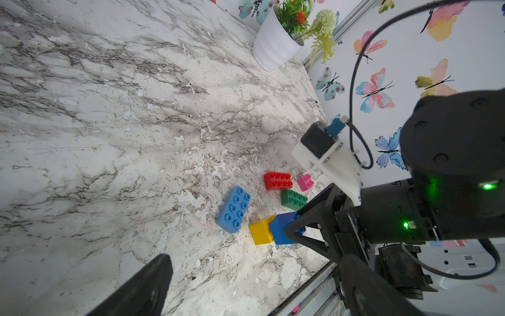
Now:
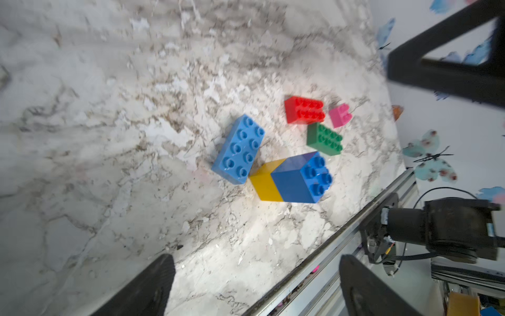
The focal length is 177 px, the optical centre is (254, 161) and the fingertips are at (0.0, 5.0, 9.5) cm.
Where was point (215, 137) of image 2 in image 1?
[218, 201]
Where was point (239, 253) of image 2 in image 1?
[233, 287]
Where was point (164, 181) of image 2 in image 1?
[186, 231]
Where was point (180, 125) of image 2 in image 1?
[197, 194]
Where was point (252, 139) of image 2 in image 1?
[242, 202]
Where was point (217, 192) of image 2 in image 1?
[219, 239]
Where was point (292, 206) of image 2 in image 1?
[273, 252]
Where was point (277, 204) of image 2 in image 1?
[261, 249]
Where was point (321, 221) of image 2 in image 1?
[298, 266]
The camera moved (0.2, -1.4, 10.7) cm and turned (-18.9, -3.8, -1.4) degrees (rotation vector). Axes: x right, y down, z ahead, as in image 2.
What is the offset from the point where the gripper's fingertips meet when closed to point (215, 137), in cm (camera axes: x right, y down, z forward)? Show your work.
In image 1: (218, 201)
Lens distortion: small
Without the rotation = (218, 201) rotated by (18.9, 3.8, 1.4) degrees = (230, 141)
Disparity in x = 230 − 215 = 15 px
Pixels from centre = 230 − 254 = -24 px
Depth = (focal length × move right − pixels from centre × move ahead) ÷ disparity = (177 × 0.2 − (-24) × 10.7) ÷ 15 = (35.4 − (-256.8)) ÷ 15 = 292.2 ÷ 15 = 19.5 cm
Right of the camera ≈ -4.2 cm
Down from the camera ≈ -2.5 cm
Offset = (right, down, depth) − fingertips = (-4.2, -2.5, 19.5) − (0.0, 5.0, 9.5) = (-4.2, -7.5, 10.0) cm
Is that point where the fingertips would close? no
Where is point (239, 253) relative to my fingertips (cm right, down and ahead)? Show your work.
In image 1: (233, 287)
Lens distortion: small, but non-square pixels can throw off triangulation
Depth ≈ 18.6 cm
Right of the camera ≈ -1.6 cm
Down from the camera ≈ 9.1 cm
Offset = (right, down, depth) − fingertips = (-1.6, 9.1, 18.6) − (0.0, 5.0, 9.5) = (-1.6, 4.1, 9.1) cm
Is that point where the fingertips would close? no
